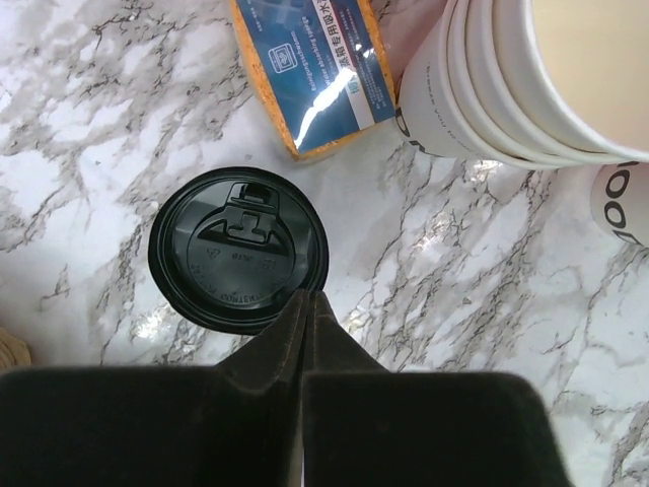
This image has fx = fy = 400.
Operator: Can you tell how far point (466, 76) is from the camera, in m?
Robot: 0.134 metres
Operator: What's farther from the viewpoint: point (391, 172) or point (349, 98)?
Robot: point (391, 172)
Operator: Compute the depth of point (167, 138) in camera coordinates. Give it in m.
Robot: 0.241 metres
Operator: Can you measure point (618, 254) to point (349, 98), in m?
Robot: 0.237 metres
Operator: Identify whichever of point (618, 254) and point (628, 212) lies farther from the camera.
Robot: point (618, 254)
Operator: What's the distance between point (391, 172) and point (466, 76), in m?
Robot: 0.130 metres
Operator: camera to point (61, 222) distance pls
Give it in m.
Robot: 0.239 metres
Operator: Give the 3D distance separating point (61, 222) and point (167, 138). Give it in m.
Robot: 0.083 metres
